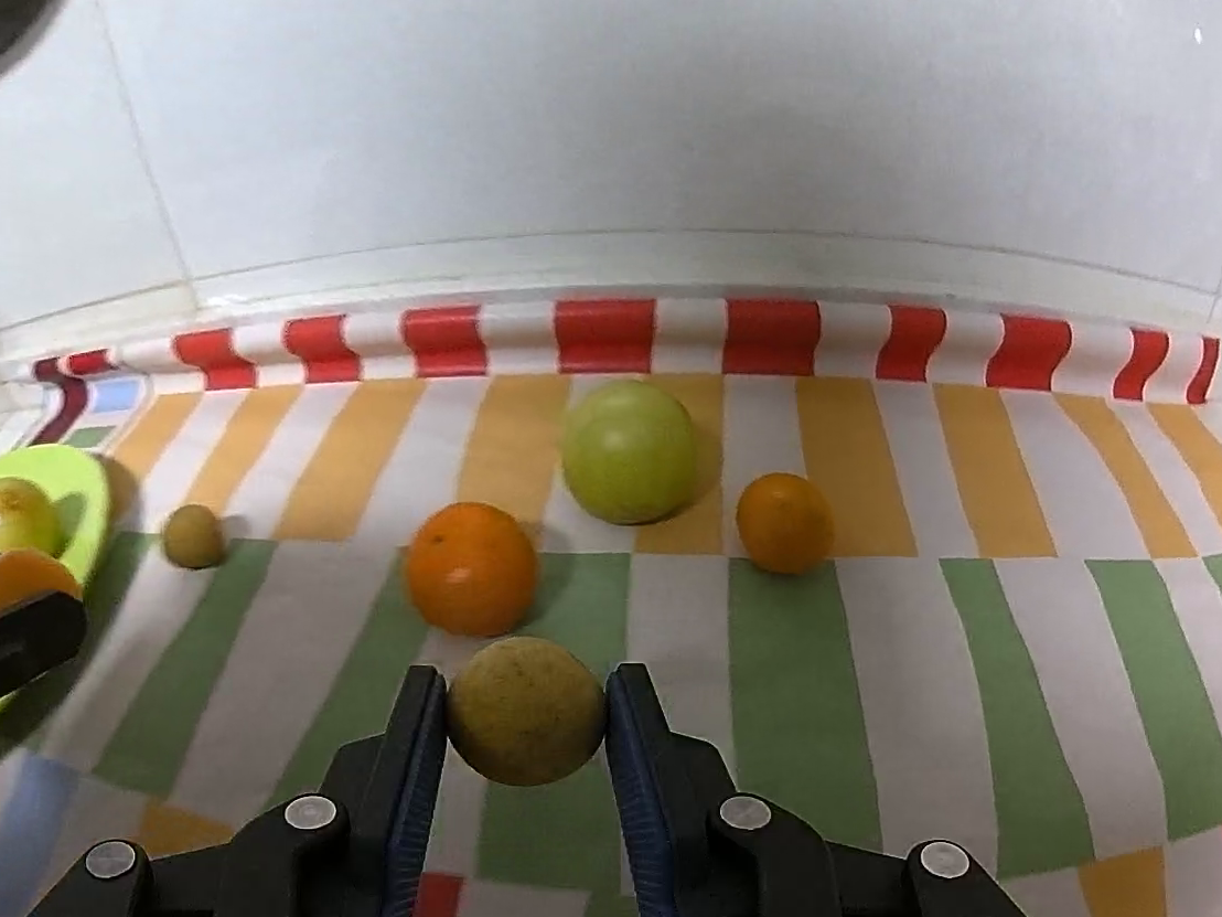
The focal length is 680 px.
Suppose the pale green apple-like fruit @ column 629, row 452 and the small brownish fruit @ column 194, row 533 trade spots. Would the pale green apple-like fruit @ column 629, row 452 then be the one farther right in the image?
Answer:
No
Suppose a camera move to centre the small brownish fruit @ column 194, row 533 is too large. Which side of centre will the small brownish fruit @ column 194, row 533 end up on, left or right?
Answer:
Right
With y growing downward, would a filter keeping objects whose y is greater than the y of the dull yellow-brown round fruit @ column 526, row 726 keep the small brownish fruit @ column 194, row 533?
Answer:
No
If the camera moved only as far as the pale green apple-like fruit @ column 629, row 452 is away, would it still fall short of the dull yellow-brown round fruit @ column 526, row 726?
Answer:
No
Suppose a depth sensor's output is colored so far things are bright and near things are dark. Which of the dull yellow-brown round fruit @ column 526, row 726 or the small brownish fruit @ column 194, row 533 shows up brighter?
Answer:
The small brownish fruit
